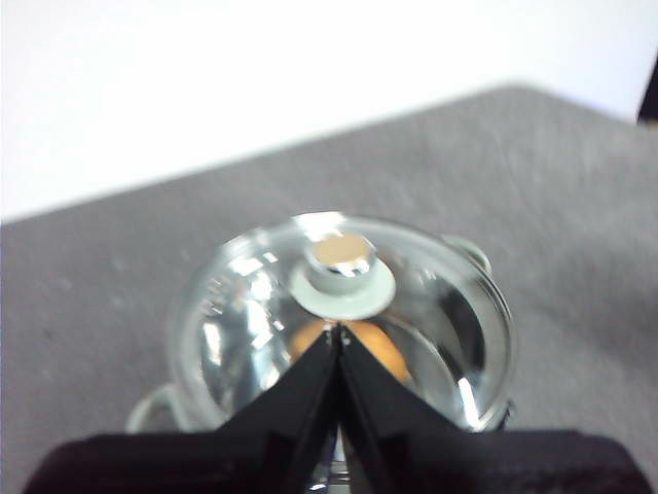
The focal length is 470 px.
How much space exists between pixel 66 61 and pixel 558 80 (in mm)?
1098

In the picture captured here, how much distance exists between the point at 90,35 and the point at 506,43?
2.713ft

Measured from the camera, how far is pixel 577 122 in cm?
90.8

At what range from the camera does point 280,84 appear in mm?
808

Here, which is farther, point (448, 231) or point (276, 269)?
point (448, 231)

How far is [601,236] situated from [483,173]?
0.208 metres

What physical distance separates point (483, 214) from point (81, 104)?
0.593m

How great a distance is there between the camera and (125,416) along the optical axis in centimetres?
42.9

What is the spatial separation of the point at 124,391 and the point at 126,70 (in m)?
0.458

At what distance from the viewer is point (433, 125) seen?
918 mm

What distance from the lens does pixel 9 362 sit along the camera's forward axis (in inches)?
18.96

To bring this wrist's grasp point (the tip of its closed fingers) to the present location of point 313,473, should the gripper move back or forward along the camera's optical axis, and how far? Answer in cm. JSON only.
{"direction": "back", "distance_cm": 4.3}

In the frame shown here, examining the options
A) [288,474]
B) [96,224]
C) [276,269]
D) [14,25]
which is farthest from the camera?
[96,224]

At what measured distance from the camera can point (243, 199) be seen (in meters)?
0.725

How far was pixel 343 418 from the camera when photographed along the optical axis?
0.361 ft

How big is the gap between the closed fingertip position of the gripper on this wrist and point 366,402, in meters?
0.046

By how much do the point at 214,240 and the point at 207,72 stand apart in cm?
28.0

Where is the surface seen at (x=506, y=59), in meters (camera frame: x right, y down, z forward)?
(0.382, -0.425, 1.058)

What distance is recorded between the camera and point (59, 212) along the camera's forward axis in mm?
713

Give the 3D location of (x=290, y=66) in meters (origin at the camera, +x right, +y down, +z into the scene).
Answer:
(-0.079, -0.309, 0.799)

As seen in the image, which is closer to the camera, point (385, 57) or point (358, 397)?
point (358, 397)

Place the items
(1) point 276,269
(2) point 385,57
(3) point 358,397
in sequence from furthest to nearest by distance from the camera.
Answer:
(2) point 385,57 > (1) point 276,269 > (3) point 358,397

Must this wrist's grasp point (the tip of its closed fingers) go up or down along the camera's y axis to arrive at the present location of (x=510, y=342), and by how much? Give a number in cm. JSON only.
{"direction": "down", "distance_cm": 3.6}

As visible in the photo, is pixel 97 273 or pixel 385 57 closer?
pixel 97 273

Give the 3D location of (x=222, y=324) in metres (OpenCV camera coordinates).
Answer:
(-0.088, 0.059, 0.360)

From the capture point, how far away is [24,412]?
434 millimetres

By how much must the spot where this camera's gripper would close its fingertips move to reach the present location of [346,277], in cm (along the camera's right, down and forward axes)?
(0.6, -0.8, 15.6)
